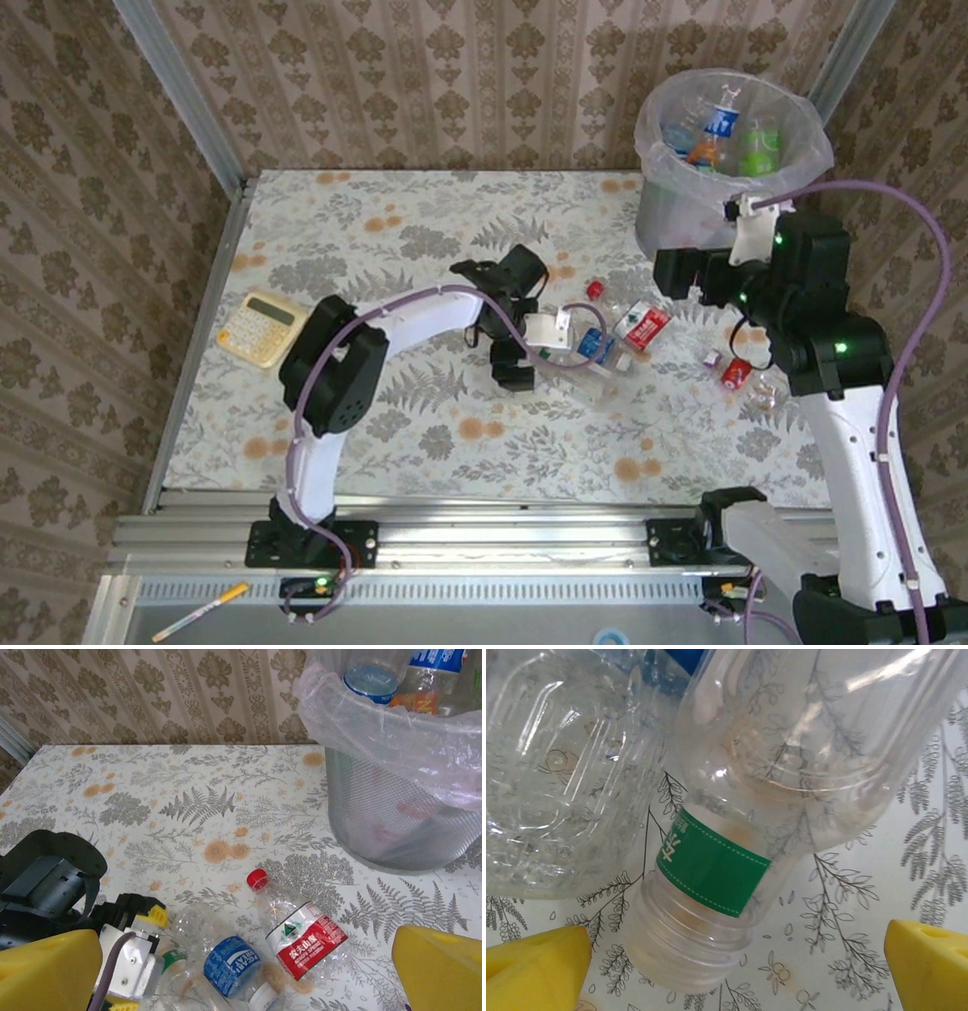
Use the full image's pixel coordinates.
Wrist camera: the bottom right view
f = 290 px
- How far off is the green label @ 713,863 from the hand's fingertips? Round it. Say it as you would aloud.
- three centimetres
